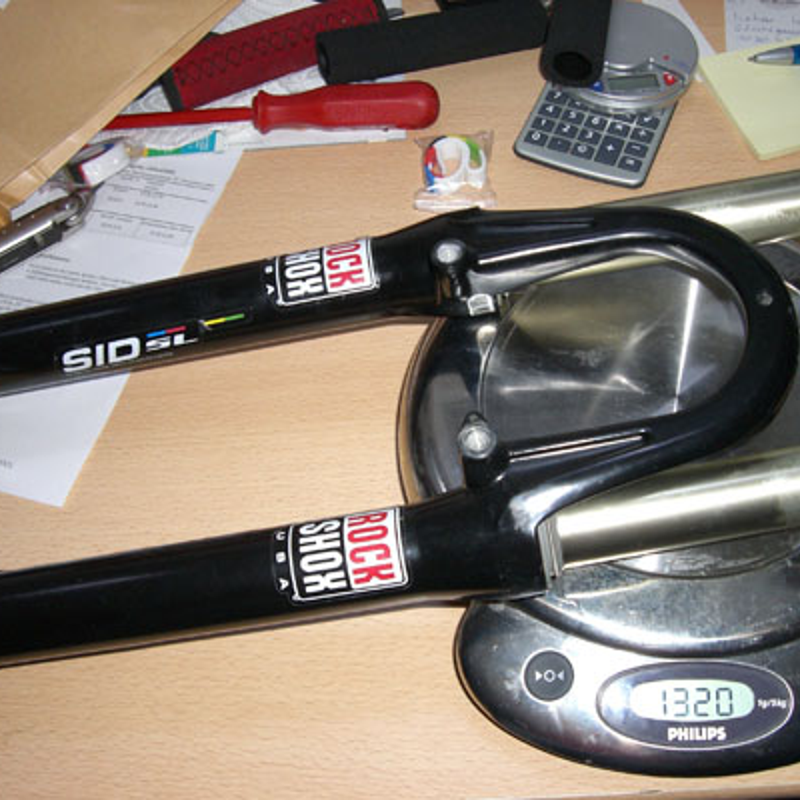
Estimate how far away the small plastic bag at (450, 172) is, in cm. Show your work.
Endpoints: (413, 200), (495, 200)
Physical span ≈ 4.3 cm
Apparent span = 495 - 413 = 82 px
Focal length ≈ 1170 px
Depth = focal length * physical span / apparent span = 1170 * 4.3 / 82 = 61.4 cm
